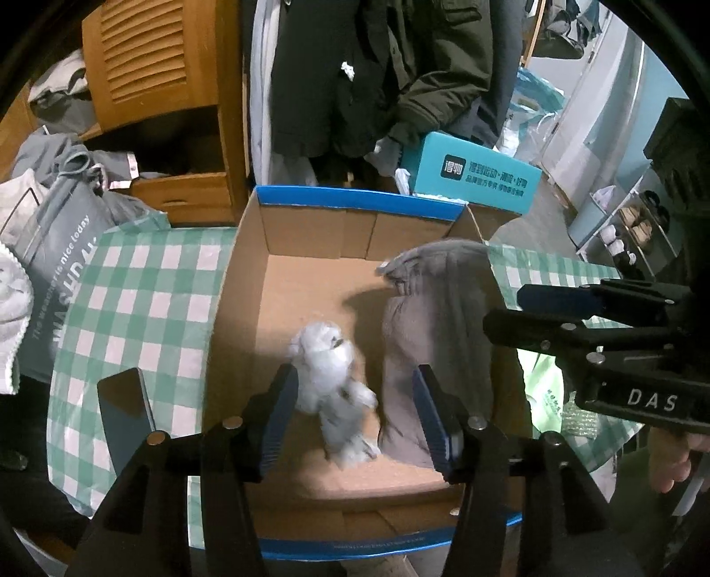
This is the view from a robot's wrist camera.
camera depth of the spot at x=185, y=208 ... 687 millimeters
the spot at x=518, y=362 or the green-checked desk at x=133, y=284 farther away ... The green-checked desk at x=133, y=284
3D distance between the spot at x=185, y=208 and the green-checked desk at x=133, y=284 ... 523 millimeters
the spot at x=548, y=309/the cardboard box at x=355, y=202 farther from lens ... The cardboard box at x=355, y=202
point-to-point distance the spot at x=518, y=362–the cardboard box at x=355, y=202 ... 211 millimeters
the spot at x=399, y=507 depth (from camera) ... 211 millimeters
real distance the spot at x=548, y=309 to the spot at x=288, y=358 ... 242 millimeters
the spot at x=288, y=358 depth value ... 276 millimeters
